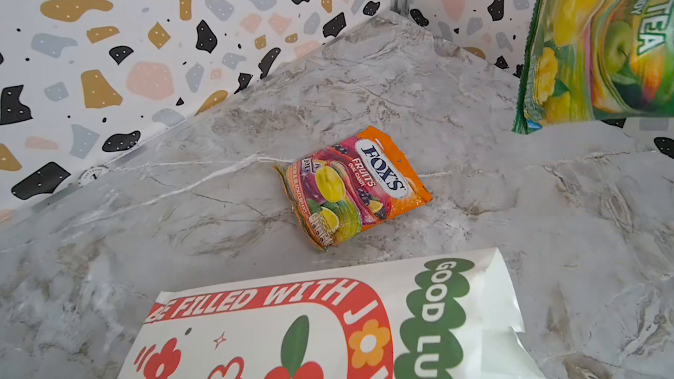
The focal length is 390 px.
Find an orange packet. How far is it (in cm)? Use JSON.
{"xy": [354, 185], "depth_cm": 45.8}
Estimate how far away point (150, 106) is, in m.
0.54
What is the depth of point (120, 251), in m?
0.43
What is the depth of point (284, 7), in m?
0.61
